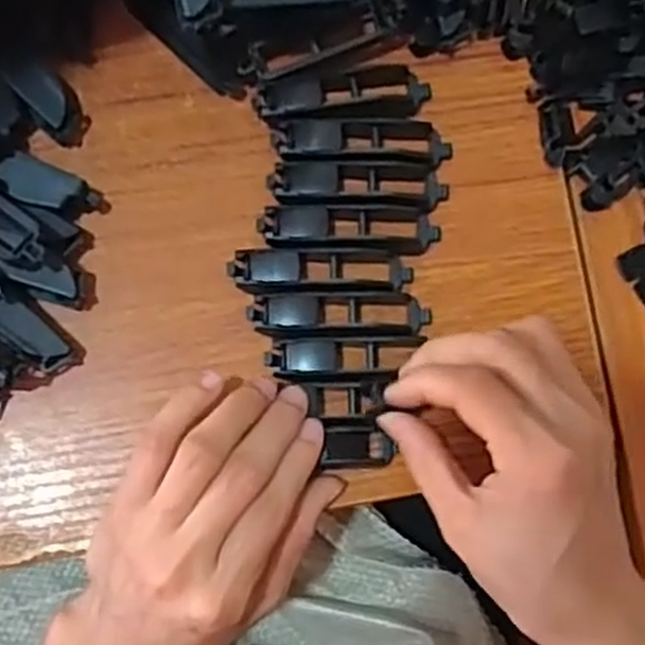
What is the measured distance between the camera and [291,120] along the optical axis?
0.357 m

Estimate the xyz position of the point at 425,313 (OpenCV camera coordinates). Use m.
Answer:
(0.044, -0.003, 0.359)

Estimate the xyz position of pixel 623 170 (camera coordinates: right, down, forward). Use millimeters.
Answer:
(133, -66, 379)

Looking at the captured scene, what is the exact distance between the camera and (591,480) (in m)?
0.273

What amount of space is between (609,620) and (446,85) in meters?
0.237

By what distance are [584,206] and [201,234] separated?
17.2cm

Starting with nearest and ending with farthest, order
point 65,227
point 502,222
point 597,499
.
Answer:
point 597,499 → point 65,227 → point 502,222

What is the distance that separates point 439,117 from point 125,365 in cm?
17.6

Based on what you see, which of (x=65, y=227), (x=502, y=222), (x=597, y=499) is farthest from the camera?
(x=502, y=222)

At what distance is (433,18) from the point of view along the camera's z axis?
1.215 ft

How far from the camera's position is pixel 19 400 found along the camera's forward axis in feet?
1.099

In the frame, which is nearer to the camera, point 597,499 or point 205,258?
point 597,499

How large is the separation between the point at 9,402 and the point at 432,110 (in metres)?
0.222

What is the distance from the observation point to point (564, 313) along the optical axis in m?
0.371

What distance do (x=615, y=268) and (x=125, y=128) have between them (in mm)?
225

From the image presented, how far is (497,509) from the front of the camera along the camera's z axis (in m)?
0.282

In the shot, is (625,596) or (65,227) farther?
(65,227)

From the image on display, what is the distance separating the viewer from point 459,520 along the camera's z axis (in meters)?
0.294

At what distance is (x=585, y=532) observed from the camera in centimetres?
27.3

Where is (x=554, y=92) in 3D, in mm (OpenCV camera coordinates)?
(102, -99, 381)

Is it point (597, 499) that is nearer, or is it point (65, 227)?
point (597, 499)

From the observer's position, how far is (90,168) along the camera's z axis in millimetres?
357

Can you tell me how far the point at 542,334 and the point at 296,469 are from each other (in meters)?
0.104
